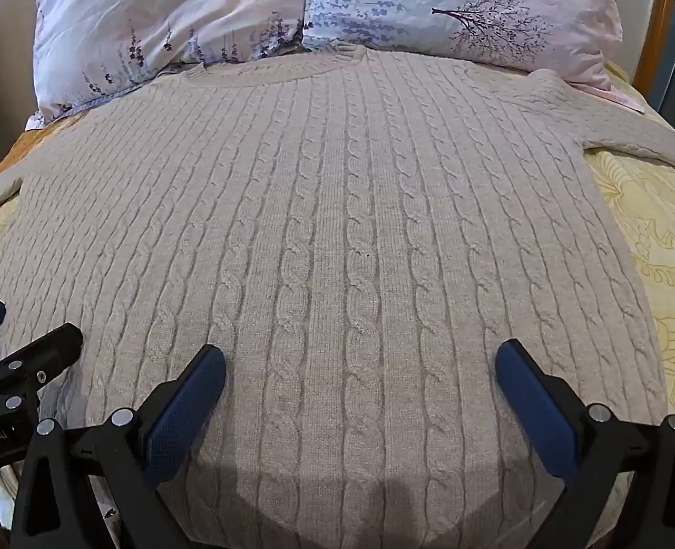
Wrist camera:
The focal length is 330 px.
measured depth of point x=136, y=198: 18.2 cm
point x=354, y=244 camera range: 14.8 cm
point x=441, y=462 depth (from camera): 9.5 cm
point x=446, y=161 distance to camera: 18.2 cm
